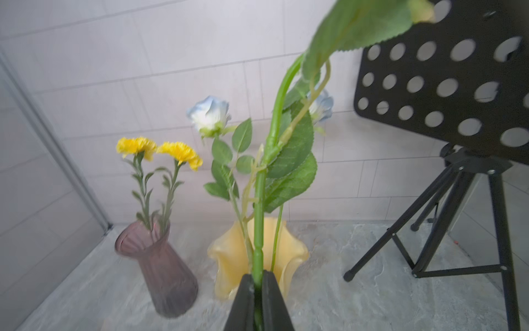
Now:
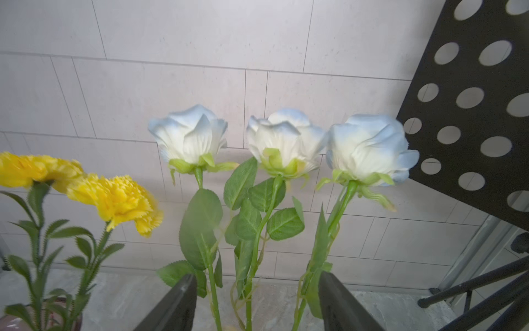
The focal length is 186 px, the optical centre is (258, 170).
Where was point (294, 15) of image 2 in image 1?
[270, 15]
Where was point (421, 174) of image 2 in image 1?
[377, 115]
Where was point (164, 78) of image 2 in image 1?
[190, 80]
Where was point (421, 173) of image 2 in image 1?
[377, 114]
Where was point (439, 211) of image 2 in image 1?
[420, 148]
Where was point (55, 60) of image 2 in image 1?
[123, 82]
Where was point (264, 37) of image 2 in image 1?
[252, 35]
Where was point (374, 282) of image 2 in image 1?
[374, 217]
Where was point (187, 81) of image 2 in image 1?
[205, 79]
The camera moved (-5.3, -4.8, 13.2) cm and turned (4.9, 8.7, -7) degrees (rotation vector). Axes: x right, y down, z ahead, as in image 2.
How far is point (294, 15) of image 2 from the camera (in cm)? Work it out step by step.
Same point in image 1: (270, 15)
Lens distortion: small, but non-square pixels can throw off triangulation
Depth by eye ≈ 27.4 cm
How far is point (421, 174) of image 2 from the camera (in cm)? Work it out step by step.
Same point in image 1: (377, 115)
Lens distortion: small
With the camera's turn undone = (377, 115) rotated by (-4.9, -8.7, 7) degrees = (343, 147)
Parallax in x = 343 - 421 = -78 px
Pixels from centre = 343 - 258 = 85 px
Depth = (focal length × move right - pixels from centre × move ahead) / parallax = (186 × (-5.3) - 85 × 13.2) / (-78) = (-985.8 - 1122) / (-78) = -2107.8 / (-78) = 27.0 cm
